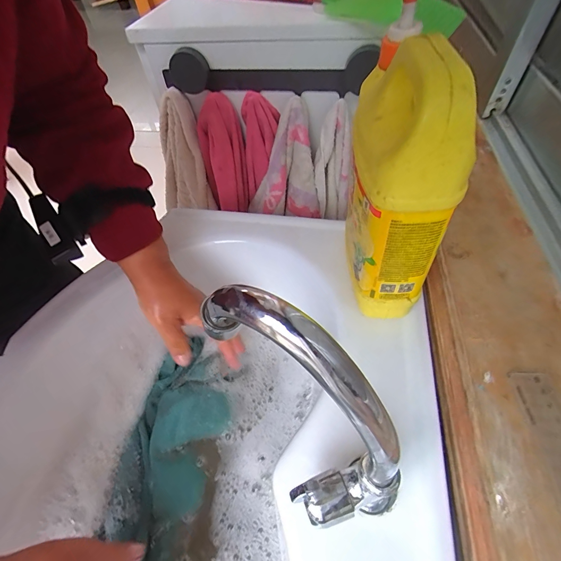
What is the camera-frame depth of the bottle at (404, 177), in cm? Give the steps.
Opposite edges: (420, 34), (402, 316)
Actual span parallel to the image plane ≈ 23.8 cm
Span in the image = sqrt((420 - 402)^2 + (316 - 34)^2) = 283 px
Focal length ≈ 310 px
Depth = focal length * actual span / span in the image = 310 * 23.8 / 283 = 26.1 cm
